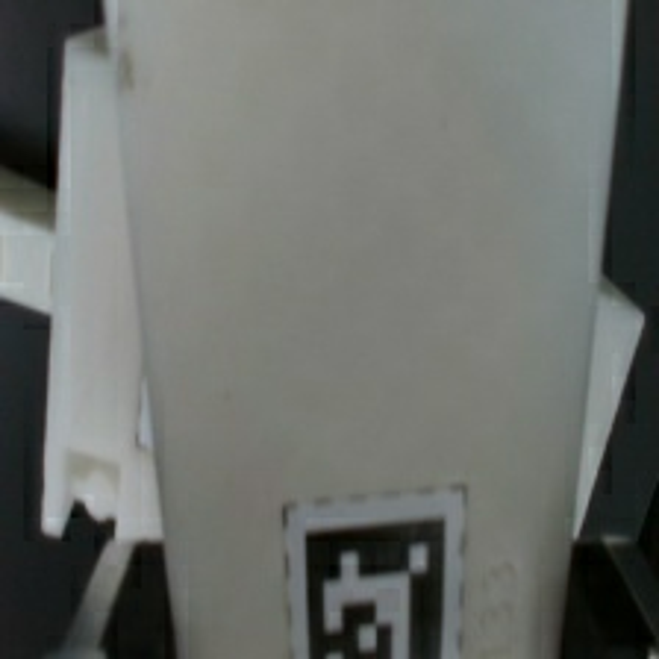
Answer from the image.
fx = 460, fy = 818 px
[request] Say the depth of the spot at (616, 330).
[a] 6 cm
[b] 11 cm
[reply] [b] 11 cm
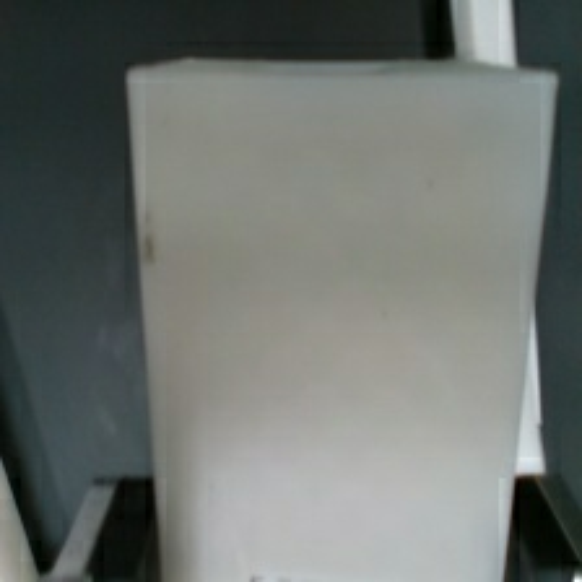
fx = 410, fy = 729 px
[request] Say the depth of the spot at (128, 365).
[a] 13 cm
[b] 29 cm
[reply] [b] 29 cm
